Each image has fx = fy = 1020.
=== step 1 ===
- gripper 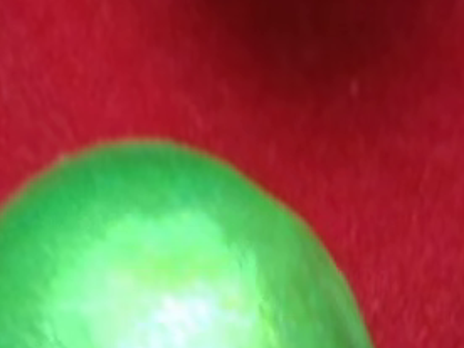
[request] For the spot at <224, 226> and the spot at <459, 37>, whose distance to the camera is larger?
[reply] the spot at <459, 37>
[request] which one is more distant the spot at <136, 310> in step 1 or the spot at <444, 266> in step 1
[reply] the spot at <444, 266> in step 1
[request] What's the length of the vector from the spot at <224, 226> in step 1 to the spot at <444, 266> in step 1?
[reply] about 7.3 centimetres
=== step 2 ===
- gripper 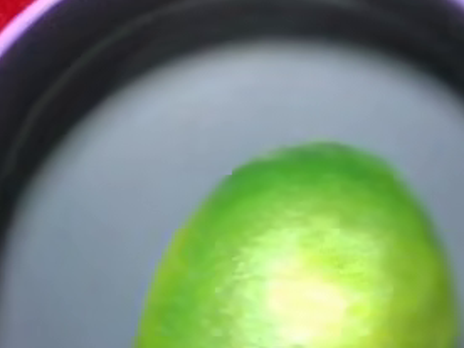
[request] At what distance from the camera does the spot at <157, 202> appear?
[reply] about 24.6 centimetres
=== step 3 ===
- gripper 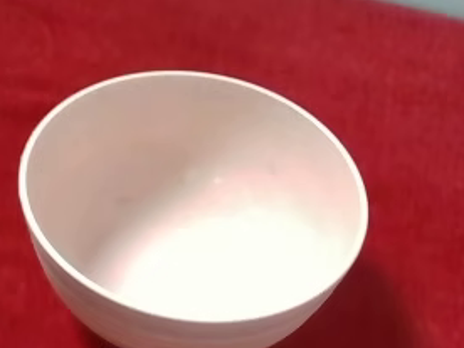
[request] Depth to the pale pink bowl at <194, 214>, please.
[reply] about 50.1 centimetres
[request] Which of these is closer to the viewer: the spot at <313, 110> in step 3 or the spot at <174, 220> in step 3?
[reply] the spot at <174, 220> in step 3
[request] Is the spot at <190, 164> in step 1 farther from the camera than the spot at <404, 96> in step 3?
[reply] no
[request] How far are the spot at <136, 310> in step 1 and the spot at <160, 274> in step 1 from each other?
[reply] about 0.6 centimetres
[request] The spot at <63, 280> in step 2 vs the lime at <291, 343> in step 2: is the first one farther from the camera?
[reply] yes
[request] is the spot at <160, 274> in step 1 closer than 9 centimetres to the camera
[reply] no
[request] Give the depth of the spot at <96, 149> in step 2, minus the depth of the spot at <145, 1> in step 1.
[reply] 5.1 centimetres
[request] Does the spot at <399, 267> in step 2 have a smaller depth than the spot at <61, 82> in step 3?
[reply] yes
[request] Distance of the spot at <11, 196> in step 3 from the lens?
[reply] about 50.7 centimetres
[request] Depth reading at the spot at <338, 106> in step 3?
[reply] about 59.9 centimetres
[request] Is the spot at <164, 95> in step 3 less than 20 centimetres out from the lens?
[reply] no
